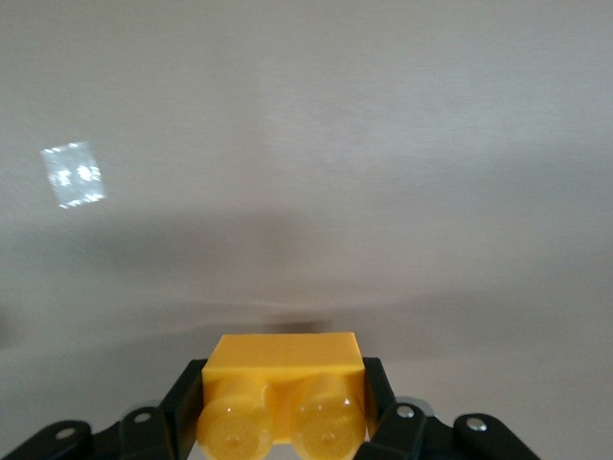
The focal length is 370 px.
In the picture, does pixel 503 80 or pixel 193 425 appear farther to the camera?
pixel 503 80

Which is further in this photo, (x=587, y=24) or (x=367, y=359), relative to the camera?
(x=587, y=24)

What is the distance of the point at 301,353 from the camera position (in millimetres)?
152

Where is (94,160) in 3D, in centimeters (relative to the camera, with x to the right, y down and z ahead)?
(-11.0, -3.8, 18.9)

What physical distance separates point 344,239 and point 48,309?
0.163 meters

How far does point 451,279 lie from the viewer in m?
0.207

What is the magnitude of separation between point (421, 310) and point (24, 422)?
0.228 meters

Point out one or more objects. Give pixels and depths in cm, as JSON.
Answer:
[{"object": "yellow block", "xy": [281, 398], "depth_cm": 13.7}]

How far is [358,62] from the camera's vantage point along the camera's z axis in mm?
190

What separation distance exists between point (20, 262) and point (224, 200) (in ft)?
0.367

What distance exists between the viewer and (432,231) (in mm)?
203

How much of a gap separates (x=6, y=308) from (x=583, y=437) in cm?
33.9

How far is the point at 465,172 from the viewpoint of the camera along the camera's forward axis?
200 mm

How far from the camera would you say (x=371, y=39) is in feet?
0.620

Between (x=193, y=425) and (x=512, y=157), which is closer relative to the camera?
(x=193, y=425)

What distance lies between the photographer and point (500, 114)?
0.647ft

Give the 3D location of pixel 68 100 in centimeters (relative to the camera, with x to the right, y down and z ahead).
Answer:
(-12.1, -6.7, 18.4)

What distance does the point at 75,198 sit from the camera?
19.1cm
